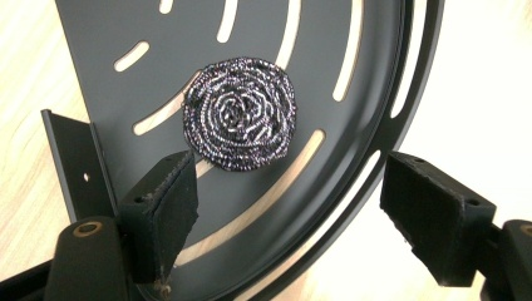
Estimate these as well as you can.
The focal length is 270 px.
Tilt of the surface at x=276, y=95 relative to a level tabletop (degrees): 19°
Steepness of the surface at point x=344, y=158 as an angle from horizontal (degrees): 4°
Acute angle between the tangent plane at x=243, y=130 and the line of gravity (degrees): 84°
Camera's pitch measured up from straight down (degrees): 4°
